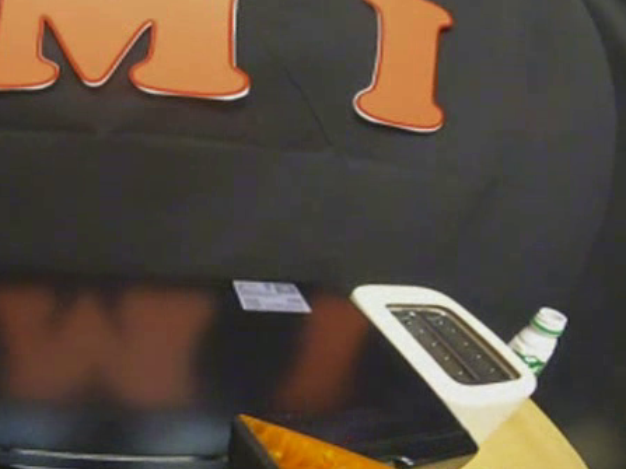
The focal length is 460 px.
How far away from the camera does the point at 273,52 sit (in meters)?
0.510

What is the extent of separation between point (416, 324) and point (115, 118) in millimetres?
416

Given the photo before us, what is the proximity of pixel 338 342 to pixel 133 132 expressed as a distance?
0.354 meters

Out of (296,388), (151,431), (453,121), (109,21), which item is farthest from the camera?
(453,121)

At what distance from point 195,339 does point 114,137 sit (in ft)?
1.084

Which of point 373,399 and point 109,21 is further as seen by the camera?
point 109,21

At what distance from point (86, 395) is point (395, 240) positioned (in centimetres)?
53.3

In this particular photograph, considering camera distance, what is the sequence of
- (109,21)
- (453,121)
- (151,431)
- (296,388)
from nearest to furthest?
(151,431) < (296,388) < (109,21) < (453,121)

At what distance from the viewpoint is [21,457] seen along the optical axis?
134 millimetres

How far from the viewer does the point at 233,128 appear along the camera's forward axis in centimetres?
52.1

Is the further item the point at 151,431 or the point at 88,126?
the point at 88,126

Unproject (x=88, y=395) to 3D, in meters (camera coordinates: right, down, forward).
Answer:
(-0.101, 0.089, 0.186)

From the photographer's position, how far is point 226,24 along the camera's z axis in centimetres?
47.5

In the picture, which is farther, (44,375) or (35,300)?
(35,300)

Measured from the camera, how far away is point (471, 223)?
0.704 m

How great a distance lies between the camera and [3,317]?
0.749ft

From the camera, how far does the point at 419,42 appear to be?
57.4 centimetres

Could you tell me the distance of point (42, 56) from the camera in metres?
0.414

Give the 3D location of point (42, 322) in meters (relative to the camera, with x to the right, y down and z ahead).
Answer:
(-0.160, 0.062, 0.236)

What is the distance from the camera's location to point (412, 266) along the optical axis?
2.254ft

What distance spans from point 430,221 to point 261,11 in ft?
1.294

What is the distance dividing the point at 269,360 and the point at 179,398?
2.71 inches

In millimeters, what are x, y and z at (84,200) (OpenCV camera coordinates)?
(-267, -50, 495)
